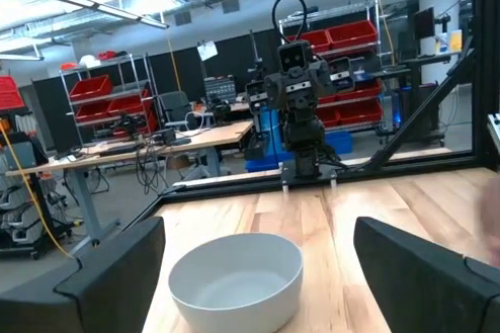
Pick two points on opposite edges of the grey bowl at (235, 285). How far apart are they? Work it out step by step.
True span ≈ 15.2 cm
Edges: (169, 288), (301, 288)
Apparent span = 301 - 169 = 132 px
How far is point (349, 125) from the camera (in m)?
3.73
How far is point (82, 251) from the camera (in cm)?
242.2
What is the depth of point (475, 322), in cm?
6.1
